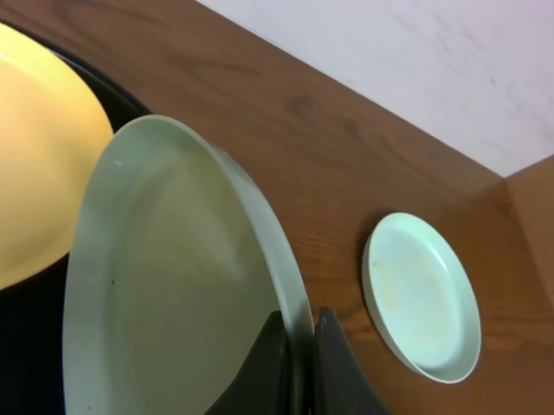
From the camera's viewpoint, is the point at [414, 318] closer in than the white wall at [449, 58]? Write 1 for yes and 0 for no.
1
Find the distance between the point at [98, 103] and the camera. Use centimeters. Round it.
27
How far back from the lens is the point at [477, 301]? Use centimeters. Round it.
49
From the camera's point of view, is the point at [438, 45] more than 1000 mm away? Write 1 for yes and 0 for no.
0
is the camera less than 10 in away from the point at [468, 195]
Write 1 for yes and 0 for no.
0
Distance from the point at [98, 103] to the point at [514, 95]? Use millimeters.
578
